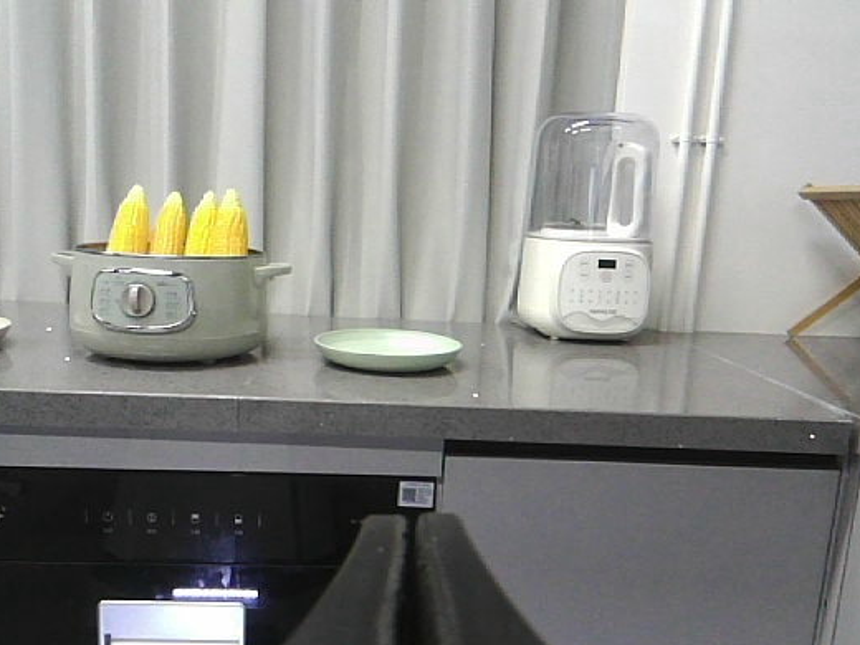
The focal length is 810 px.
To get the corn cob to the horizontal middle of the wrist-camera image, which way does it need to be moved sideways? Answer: right
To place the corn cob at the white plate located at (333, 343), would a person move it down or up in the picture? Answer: down
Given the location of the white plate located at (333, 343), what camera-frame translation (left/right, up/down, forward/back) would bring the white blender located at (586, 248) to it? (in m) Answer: 0.383 left, 0.155 down, 0.171 back
